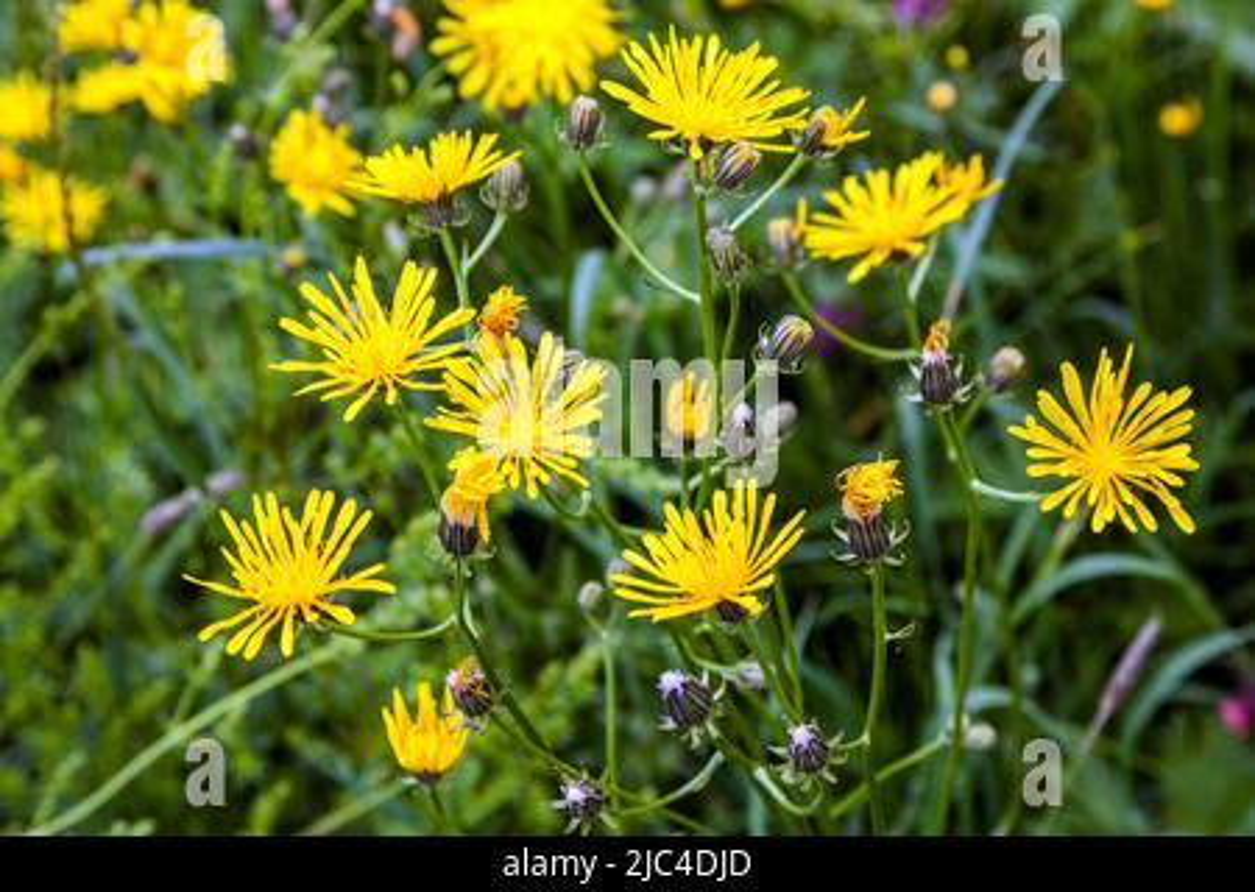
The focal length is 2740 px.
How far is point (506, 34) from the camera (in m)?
0.530
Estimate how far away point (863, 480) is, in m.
0.424
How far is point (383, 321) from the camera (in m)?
0.429
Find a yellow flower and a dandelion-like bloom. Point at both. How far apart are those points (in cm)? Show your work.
Yellow flower: at (709, 93), depth ≈ 43.6 cm
Dandelion-like bloom: at (291, 570), depth ≈ 42.3 cm
Difference in the image plane ≈ 10.0 cm
Depth difference = 43.6 − 42.3 = 1.3 cm
Total distance = √(difference in the image plane² + depth difference²) = √(10.0² + 1.3²) = 10.1 cm
